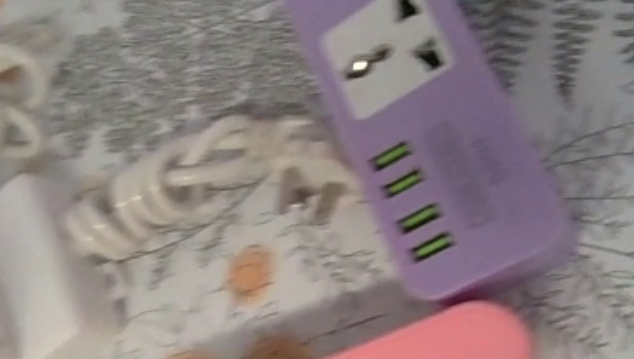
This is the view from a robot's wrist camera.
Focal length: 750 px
| the point at <440, 198> camera distance | 22.3 centimeters |
| distance from camera to the point at <115, 63> | 33.5 centimeters |
| distance between the point at <421, 352> and the point at <466, 150> | 6.0 centimeters |
